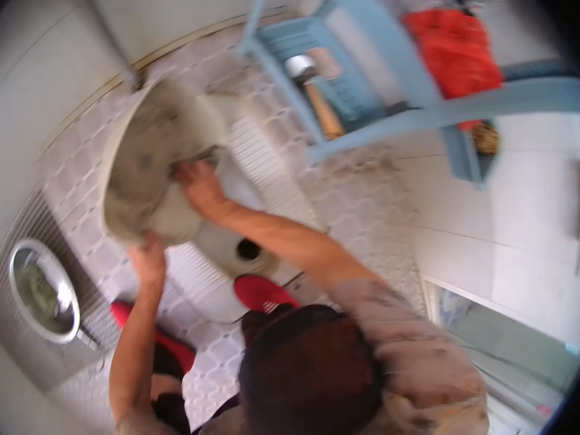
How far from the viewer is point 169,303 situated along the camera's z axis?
0.44 m

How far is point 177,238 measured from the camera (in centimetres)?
41.4

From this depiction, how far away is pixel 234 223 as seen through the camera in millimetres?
399

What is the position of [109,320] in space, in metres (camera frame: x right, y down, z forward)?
(-0.549, 0.322, 0.462)

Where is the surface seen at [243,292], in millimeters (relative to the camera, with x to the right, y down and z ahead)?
(-105, 172, 482)

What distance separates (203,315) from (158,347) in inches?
5.50

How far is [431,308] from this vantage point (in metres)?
0.85

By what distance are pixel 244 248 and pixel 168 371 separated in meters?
0.40

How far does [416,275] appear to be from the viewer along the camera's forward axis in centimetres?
81.6

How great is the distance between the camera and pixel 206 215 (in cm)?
41.6

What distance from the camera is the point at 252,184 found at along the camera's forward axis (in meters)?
0.50

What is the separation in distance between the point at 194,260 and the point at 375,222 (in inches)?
19.37

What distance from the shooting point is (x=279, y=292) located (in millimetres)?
491

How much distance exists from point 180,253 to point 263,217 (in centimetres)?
22.9

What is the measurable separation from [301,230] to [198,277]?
280 mm

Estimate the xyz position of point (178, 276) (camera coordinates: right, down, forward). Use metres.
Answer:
(-0.253, 0.136, 0.451)

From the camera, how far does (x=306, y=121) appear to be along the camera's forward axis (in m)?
0.47
